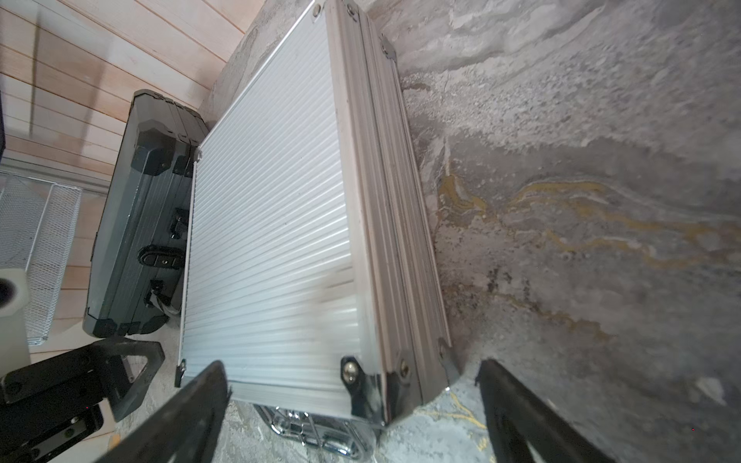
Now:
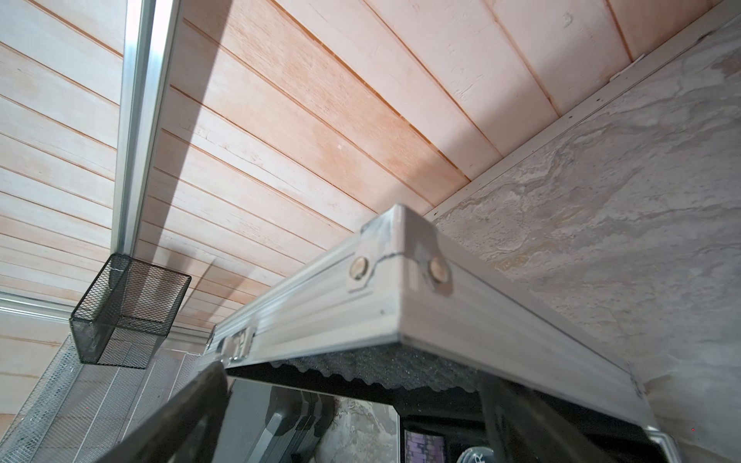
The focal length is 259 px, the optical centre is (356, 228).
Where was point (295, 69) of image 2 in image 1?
out of view
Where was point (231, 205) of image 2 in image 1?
out of view
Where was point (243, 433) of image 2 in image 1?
[119, 206]
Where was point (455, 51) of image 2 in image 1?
out of view
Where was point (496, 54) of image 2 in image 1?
out of view
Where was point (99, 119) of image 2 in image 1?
out of view
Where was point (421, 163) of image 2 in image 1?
out of view
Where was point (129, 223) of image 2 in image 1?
out of view
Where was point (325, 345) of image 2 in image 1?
moved
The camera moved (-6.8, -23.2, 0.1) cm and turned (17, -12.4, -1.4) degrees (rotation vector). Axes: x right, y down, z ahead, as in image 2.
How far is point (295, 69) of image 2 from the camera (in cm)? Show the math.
Same point in image 1: out of view, so can't triangulate
Estimated depth ≈ 27.9 cm
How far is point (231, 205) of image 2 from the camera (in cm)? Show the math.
Same point in image 1: out of view, so can't triangulate
Estimated depth ≈ 42.8 cm
